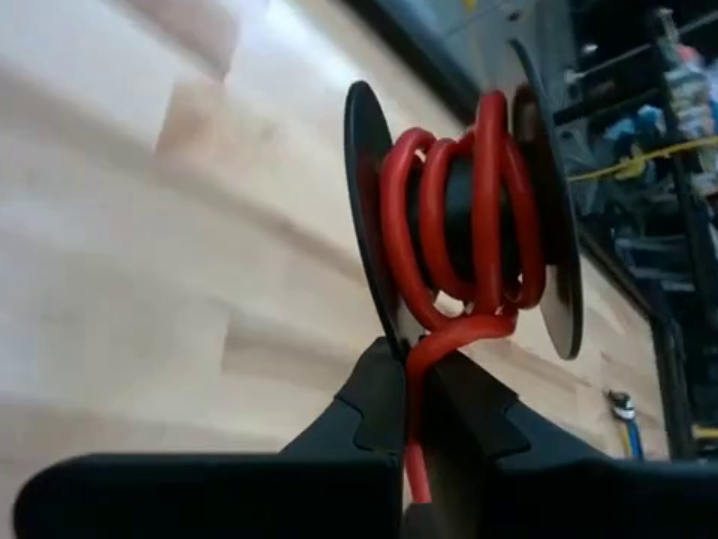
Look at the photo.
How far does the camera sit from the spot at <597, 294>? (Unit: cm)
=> 54.4 cm.
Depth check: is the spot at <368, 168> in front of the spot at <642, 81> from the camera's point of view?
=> Yes.
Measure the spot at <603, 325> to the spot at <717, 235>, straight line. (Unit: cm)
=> 185.6 cm.
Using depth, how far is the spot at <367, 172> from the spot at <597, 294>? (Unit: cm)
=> 52.3 cm.
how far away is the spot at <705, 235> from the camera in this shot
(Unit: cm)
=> 188.5 cm.
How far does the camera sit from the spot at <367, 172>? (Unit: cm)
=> 9.7 cm.
